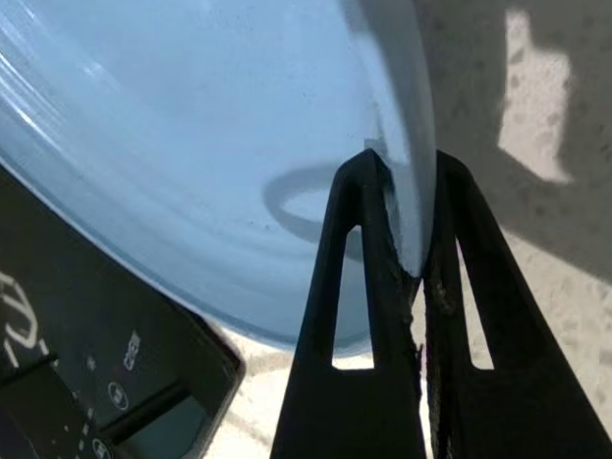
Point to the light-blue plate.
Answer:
(113, 39)

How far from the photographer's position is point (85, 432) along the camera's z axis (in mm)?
332

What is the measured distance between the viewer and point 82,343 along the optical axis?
1.023 ft

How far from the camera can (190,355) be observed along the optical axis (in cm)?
25.7

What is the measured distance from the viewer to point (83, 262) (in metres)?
0.29

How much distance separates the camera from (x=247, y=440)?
0.25m

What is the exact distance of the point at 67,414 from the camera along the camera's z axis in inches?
13.40

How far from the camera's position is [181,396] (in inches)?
10.63

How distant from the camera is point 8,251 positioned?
0.33 m
